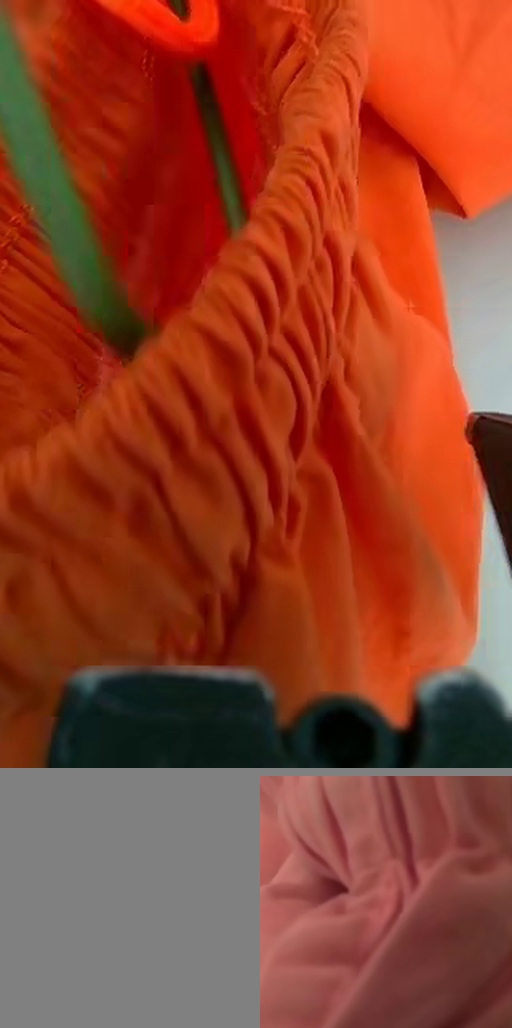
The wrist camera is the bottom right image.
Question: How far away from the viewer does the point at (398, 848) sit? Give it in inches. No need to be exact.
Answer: 3in

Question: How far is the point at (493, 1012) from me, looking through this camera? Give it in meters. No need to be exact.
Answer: 0.07m

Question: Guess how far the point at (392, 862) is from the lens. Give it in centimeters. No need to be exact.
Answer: 7cm

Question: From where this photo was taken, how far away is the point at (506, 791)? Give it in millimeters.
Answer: 68mm

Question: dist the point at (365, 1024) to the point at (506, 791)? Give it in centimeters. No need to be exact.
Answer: 4cm

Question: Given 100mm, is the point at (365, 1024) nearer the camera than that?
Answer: Yes

